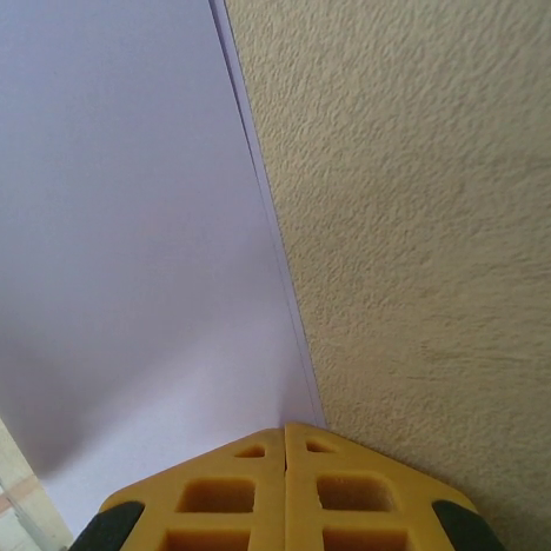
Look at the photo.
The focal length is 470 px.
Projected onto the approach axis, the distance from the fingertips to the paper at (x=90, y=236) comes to 3.2 centimeters.
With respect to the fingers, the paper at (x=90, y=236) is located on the left.
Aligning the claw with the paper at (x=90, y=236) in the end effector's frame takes 4.7 centimeters left and 3.3 centimeters up.
